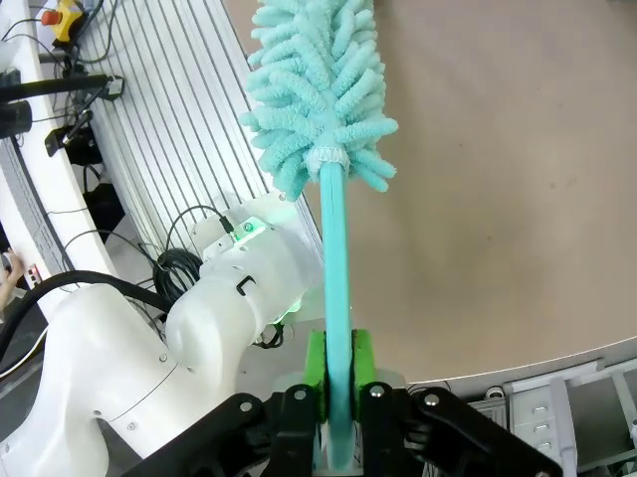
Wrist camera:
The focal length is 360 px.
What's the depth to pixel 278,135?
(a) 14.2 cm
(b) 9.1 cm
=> a
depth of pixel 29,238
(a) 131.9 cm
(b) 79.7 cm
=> b
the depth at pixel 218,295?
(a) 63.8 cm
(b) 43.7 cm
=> b
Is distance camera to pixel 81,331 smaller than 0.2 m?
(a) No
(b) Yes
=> a
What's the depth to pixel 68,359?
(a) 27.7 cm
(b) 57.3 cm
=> a
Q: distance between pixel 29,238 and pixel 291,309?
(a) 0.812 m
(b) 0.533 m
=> a
